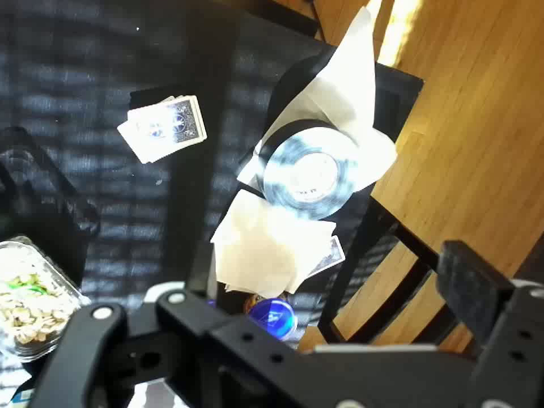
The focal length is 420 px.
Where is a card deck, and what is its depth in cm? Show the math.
Pixel: (164, 127)
Endpoints: (126, 141), (201, 115)
Size in the image = √((201 − 126)² + (141 − 115)²) = 79 px
Actual size ≈ 11.0 cm
Distance = focal length × actual size / size in the image = 420 × 11.0 / 79 = 58.5 cm
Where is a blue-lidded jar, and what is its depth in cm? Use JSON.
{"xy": [273, 317], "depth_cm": 73.6}
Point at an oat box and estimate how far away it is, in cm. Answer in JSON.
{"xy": [14, 297], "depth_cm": 60.4}
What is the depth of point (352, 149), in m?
0.620
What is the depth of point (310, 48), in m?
0.586
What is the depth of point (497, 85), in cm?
158.3
